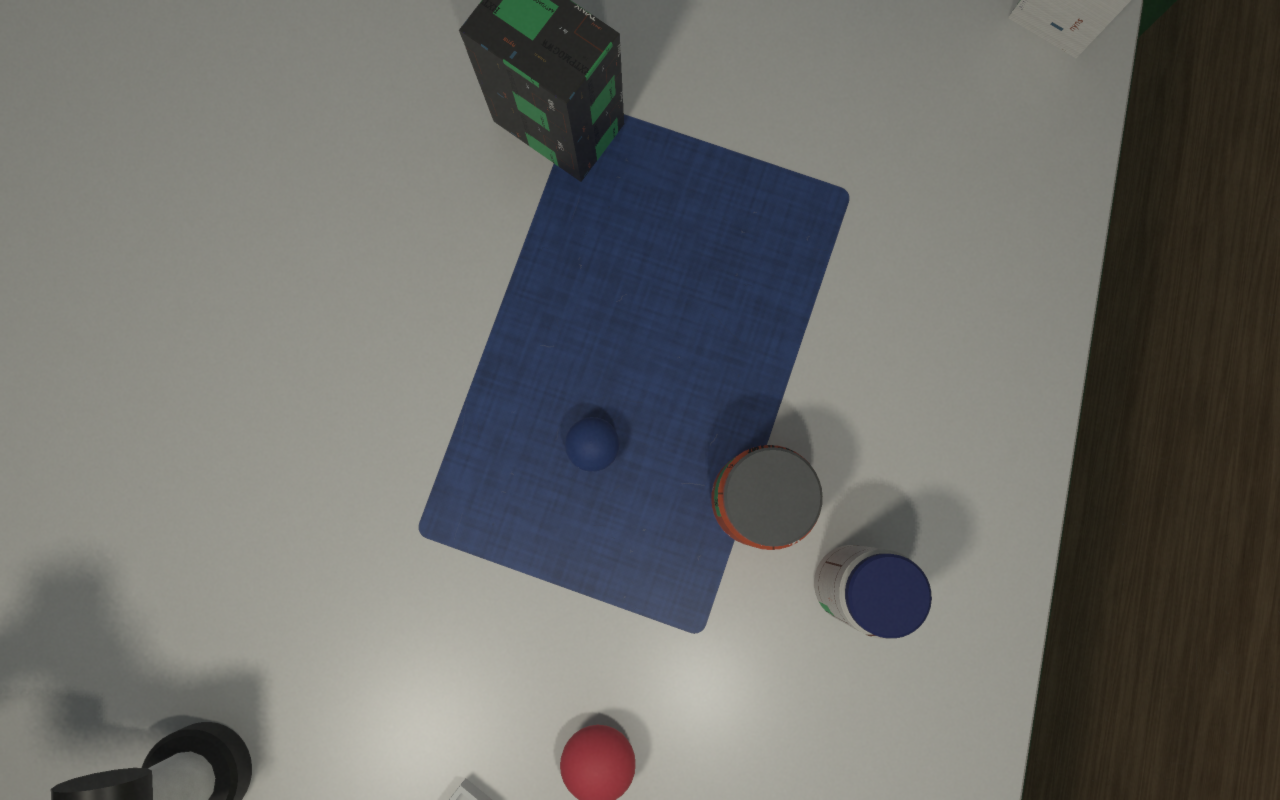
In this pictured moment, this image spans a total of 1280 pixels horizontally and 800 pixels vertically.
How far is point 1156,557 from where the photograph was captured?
1164 mm

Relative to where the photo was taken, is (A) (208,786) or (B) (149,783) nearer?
(B) (149,783)

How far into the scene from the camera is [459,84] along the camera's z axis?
83.7cm

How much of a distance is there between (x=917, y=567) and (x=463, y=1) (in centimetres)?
59.1

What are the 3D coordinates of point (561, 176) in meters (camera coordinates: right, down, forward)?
(-0.065, -0.186, 0.827)

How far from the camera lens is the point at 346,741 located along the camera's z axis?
775mm

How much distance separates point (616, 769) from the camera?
721 millimetres

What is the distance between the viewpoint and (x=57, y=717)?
2.553ft

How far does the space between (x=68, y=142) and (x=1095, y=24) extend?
2.772 ft

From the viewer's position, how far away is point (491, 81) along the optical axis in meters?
0.732

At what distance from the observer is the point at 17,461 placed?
80.1cm

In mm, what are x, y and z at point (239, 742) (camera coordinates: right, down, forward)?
(-309, 264, 765)

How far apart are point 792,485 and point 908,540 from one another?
0.489 feet

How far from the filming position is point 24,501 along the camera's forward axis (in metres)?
0.798

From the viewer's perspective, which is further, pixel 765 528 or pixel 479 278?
pixel 479 278

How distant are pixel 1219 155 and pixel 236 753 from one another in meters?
1.241

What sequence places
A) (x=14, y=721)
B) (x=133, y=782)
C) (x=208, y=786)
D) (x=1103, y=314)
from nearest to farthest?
(x=133, y=782)
(x=208, y=786)
(x=14, y=721)
(x=1103, y=314)

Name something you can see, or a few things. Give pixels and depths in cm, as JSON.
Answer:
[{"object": "jar", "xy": [767, 497], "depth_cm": 70.0}]
